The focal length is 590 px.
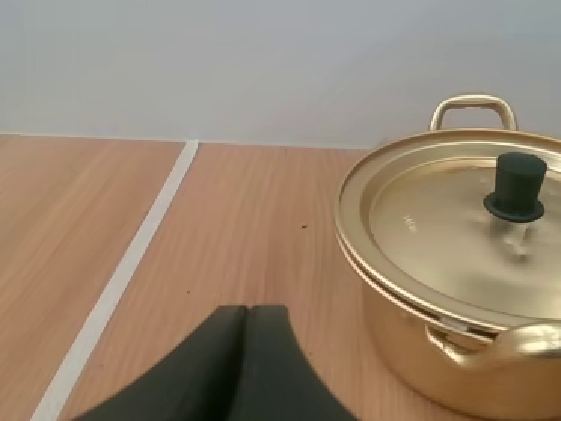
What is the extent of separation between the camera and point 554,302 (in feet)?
0.730

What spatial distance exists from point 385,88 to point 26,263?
28.7cm

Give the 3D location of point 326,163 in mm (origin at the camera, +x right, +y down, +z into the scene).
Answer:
(38, -38, 475)

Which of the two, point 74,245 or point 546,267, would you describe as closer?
point 546,267

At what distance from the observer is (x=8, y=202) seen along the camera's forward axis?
435 millimetres

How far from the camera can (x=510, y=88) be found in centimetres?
44.7

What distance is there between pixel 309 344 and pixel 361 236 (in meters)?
0.077

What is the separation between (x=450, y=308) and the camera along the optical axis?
0.718 ft

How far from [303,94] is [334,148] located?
54 millimetres

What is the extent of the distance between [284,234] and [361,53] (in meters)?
0.159

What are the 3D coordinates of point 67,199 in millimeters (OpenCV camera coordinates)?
(-154, -8, 436)

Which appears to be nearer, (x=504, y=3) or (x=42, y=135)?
(x=504, y=3)

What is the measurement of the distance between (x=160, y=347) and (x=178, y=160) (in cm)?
20.7

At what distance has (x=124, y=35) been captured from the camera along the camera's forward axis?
0.466m

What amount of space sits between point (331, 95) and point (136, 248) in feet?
0.646

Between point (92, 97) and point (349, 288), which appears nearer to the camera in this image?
point (349, 288)

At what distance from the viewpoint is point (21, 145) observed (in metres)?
0.512

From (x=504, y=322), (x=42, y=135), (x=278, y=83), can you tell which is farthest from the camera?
(x=42, y=135)

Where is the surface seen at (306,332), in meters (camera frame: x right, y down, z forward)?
(0.014, 0.065, 0.316)

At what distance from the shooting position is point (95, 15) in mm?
460

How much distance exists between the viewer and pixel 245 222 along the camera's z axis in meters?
0.407

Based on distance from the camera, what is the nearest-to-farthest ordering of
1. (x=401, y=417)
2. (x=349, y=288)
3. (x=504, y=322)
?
(x=504, y=322) < (x=401, y=417) < (x=349, y=288)

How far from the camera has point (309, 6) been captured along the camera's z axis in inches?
17.04
